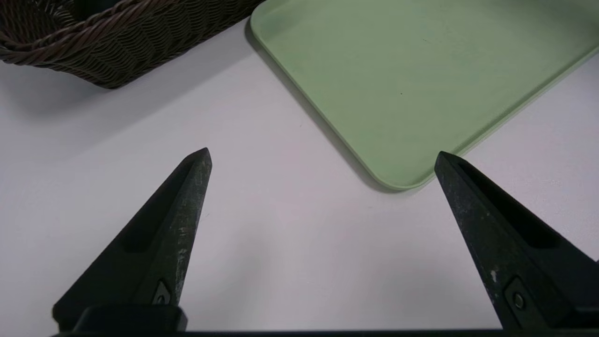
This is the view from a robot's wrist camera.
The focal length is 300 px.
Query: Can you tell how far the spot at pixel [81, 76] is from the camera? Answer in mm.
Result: Roughly 284 mm
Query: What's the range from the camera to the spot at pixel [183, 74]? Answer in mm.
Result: Roughly 328 mm
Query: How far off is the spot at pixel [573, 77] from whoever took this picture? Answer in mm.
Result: Roughly 325 mm
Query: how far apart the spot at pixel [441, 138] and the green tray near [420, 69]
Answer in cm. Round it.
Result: Roughly 8 cm
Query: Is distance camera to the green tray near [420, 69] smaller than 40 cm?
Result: Yes
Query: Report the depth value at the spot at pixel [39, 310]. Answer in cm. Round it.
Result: Roughly 25 cm
